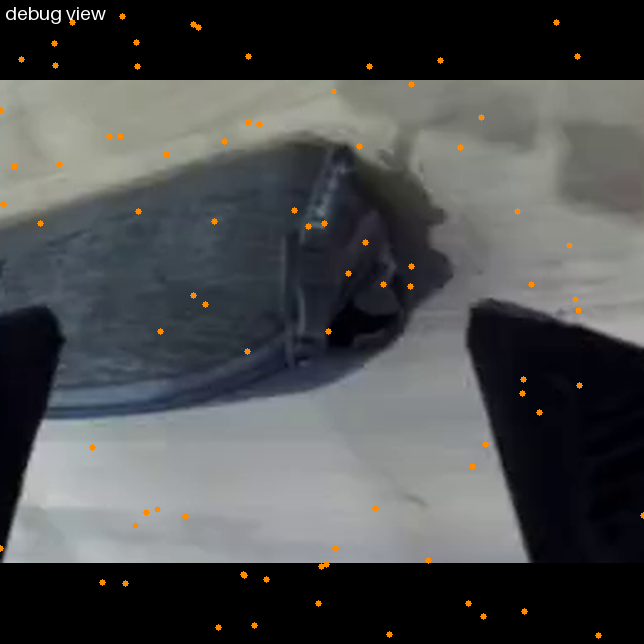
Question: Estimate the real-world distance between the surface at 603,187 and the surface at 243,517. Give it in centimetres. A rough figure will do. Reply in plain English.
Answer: I get 24 centimeters.

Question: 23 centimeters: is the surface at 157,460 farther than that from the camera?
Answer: yes

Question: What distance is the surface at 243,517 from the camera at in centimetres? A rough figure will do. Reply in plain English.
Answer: Approximately 43 centimeters.

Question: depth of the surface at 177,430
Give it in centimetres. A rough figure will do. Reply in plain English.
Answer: Looks like 42 centimeters.

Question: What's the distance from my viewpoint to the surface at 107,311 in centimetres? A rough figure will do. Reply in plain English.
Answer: 29 centimeters from the camera.

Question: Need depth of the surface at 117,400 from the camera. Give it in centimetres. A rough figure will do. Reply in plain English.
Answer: Its depth is about 28 centimeters.

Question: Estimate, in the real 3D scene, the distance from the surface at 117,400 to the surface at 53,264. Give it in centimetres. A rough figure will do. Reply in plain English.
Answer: 8 centimeters

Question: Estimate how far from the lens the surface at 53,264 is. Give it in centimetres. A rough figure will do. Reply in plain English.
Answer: The depth is 33 centimeters.

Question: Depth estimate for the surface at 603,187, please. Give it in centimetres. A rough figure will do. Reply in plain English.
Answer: The camera is 27 centimeters from the surface at 603,187.

